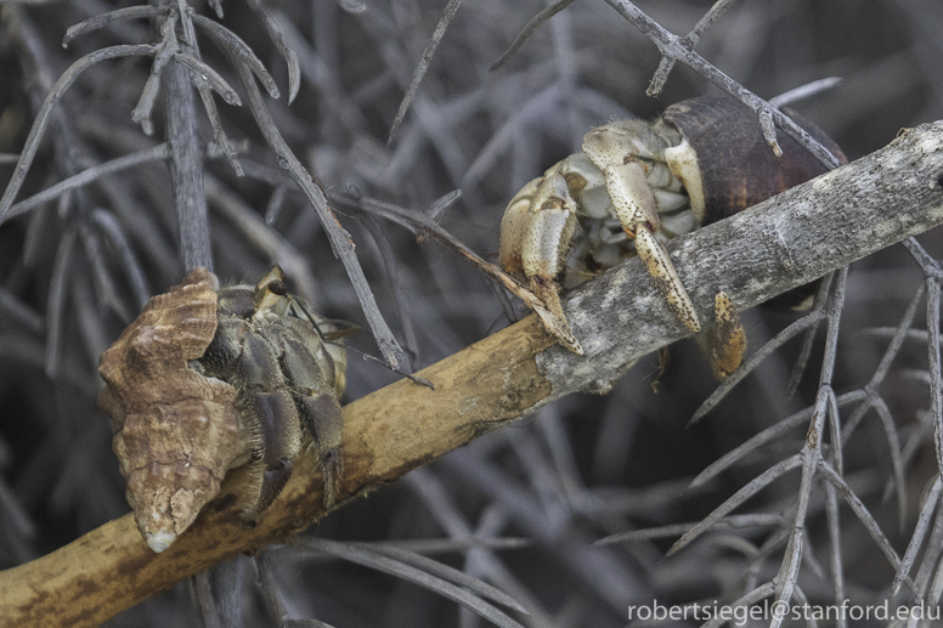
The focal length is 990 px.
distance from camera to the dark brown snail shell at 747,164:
14.2 cm.
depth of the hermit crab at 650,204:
14.0 cm.
